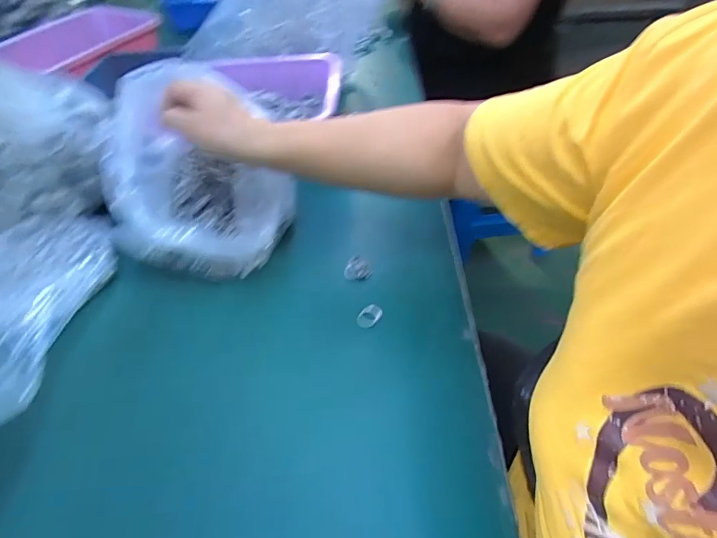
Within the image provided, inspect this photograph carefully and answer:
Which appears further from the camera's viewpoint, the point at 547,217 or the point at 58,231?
the point at 58,231

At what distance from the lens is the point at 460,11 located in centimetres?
71.0

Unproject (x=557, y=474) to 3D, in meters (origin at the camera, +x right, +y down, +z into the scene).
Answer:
(0.116, 0.119, 0.235)

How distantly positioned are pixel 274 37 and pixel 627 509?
818mm

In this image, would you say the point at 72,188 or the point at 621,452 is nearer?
the point at 621,452

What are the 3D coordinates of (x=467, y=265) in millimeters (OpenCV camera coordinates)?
(335, -9, 1239)

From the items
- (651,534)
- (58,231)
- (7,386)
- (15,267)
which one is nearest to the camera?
(651,534)

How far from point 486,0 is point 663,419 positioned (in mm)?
752

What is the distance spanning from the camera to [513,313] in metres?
1.221

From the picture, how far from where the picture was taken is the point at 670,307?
0.185 meters

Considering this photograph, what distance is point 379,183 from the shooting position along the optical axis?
0.393 metres

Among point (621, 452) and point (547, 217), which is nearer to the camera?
point (621, 452)

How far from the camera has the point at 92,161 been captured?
510mm

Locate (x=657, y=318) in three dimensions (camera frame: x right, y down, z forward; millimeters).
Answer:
(141, 23, 191)

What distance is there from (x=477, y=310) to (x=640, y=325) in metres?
1.075

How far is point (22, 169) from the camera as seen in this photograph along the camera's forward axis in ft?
1.496

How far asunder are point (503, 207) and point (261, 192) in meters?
0.295

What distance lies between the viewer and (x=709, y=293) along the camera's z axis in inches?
6.68

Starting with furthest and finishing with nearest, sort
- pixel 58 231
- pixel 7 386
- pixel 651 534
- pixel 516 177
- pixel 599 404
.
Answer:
pixel 58 231 → pixel 7 386 → pixel 516 177 → pixel 599 404 → pixel 651 534

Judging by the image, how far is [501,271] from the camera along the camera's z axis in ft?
4.023

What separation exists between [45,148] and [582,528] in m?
0.605

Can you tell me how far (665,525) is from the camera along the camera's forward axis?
0.177m
